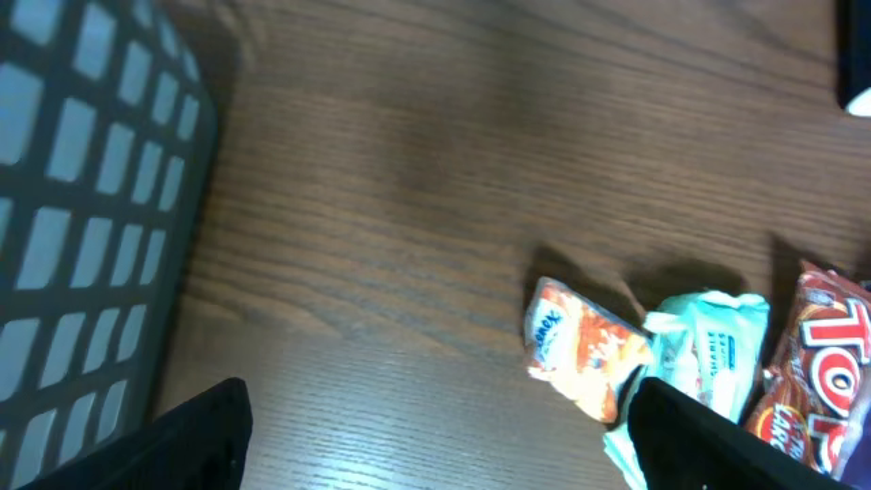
Operator: What would you say the width of the snack at column 588, row 349 is?
1. 5.8 cm
2. 3.2 cm
3. 1.8 cm
Robot: 1.
